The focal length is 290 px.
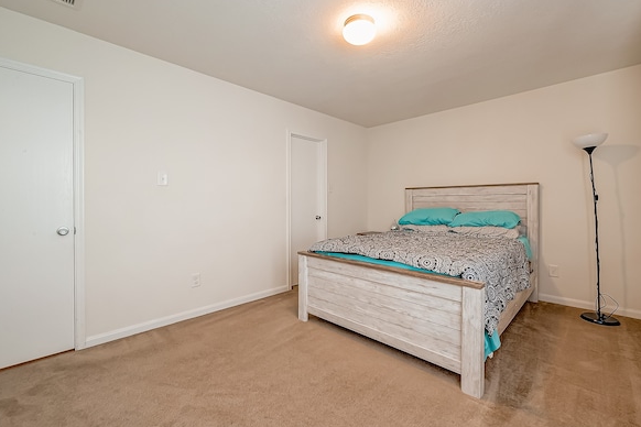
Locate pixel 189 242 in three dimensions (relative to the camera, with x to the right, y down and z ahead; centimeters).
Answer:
(-122, 27, 273)

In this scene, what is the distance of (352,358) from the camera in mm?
2006

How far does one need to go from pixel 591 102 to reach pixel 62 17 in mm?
4485

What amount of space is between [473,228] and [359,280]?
1644 mm

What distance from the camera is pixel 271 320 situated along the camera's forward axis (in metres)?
2.66

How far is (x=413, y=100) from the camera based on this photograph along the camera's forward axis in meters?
3.39

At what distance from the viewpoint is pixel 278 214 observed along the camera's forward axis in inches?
136

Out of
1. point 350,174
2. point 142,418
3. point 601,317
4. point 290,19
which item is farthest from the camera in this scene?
point 350,174

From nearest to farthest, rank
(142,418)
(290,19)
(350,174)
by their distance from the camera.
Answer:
(142,418)
(290,19)
(350,174)

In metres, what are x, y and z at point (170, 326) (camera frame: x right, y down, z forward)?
(-1.32, 0.99, 2.58)

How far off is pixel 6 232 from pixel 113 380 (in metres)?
1.19

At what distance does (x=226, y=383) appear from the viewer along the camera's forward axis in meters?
1.76

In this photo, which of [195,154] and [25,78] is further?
[195,154]

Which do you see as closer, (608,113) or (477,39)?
(477,39)

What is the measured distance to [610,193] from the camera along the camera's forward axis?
2634 mm

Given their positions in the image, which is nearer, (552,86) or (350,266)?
(350,266)

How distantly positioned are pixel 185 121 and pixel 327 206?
6.83 feet

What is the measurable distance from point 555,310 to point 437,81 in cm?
256

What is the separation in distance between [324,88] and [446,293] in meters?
2.40

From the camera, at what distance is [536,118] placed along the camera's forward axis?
3.02 m

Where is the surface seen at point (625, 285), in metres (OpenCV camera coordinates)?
(2.84, 0.67, 2.60)

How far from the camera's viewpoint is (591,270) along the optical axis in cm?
277

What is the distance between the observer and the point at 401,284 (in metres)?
1.92
